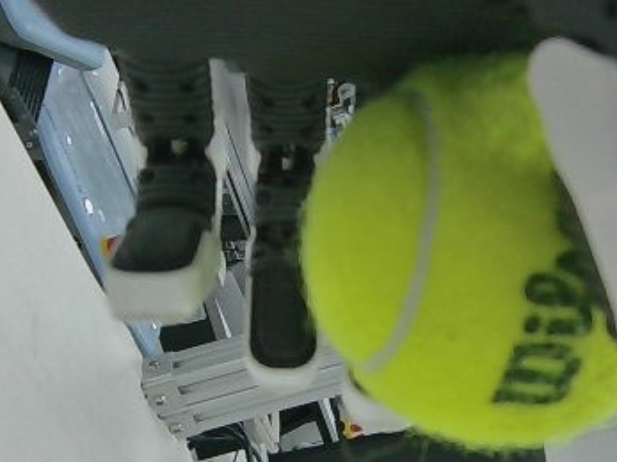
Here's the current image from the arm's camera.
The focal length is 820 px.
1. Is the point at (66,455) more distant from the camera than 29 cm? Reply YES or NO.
YES
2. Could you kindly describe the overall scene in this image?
The image shows a close view of a robotic hand with dark, segmented fingers next to a bright yellow-green tennis ball. Behind them are metal framing, a light blue structure and pale surfaces, which suggest a workshop or laboratory setting.
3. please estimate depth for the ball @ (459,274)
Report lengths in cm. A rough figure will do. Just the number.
10
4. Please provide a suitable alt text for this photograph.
A close-up view from a robot's wrist shows dark, white-edged robotic fingers beside a yellow-green tennis ball.
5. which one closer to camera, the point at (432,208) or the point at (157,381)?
point at (432,208)
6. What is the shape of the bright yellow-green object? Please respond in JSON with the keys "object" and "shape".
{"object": "tennis ball", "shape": "sphere"}
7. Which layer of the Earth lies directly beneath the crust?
The mantle lies directly beneath the Earth's crust.
